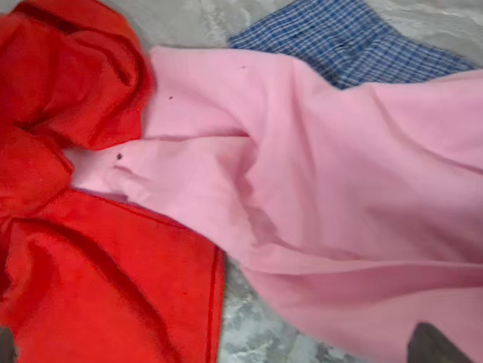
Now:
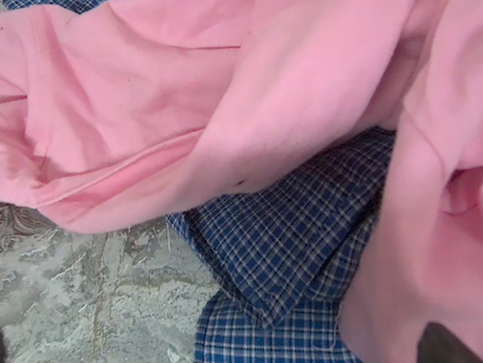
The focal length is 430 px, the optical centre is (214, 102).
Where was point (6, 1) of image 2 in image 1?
[231, 39]
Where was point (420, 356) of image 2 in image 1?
on the gripper
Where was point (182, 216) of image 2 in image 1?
hidden
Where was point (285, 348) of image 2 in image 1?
out of view
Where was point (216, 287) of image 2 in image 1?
out of view
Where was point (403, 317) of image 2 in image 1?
out of view
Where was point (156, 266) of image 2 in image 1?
out of view
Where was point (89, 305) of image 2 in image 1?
out of view
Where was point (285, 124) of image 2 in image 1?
out of view
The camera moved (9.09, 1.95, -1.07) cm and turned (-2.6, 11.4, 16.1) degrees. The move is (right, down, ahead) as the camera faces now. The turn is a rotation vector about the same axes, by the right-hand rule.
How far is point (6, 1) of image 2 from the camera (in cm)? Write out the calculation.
Match in image 1: (231, 39)
Lens distortion: small, but non-square pixels can throw off triangulation
Depth by eye ≈ 31.7 cm
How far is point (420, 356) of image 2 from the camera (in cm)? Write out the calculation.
Match in image 1: it moves with the camera, so can't triangulate
Depth by eye ≈ 9.4 cm
